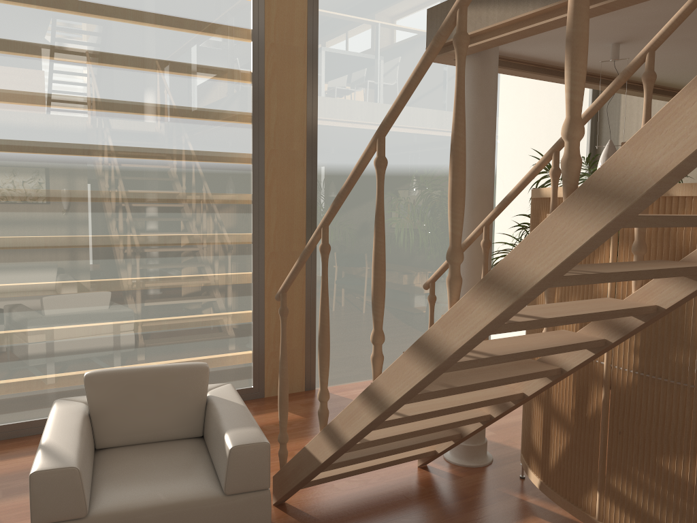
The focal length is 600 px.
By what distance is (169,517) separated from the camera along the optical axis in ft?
7.68

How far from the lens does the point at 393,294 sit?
5.41 meters

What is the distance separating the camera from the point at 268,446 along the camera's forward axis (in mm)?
2461

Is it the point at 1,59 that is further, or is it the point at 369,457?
the point at 1,59

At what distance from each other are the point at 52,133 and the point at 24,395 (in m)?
1.72

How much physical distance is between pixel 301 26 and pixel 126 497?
3.66 m

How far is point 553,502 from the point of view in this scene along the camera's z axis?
3.17m

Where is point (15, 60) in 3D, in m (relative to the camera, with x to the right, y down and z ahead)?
(-2.07, -1.25, 3.76)

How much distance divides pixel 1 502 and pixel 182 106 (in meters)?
2.70

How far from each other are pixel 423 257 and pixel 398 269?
0.29 metres

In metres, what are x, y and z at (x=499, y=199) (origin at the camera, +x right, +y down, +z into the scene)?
(1.50, -0.62, 5.97)

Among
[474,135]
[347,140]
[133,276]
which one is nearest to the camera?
[474,135]

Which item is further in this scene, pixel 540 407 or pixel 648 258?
pixel 540 407

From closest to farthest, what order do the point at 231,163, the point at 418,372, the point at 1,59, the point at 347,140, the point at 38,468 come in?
the point at 418,372 < the point at 38,468 < the point at 1,59 < the point at 231,163 < the point at 347,140

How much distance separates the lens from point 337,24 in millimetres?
4889

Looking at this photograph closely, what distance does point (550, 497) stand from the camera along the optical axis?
3.00 m

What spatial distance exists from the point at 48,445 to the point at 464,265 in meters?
2.31

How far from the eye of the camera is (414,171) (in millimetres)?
5408

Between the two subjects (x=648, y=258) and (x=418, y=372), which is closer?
(x=418, y=372)

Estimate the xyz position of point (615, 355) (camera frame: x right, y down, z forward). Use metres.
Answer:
(1.15, 0.41, 2.60)

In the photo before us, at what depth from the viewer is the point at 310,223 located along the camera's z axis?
4902 millimetres

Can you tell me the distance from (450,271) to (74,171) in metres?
3.07

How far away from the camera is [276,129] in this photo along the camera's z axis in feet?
15.4
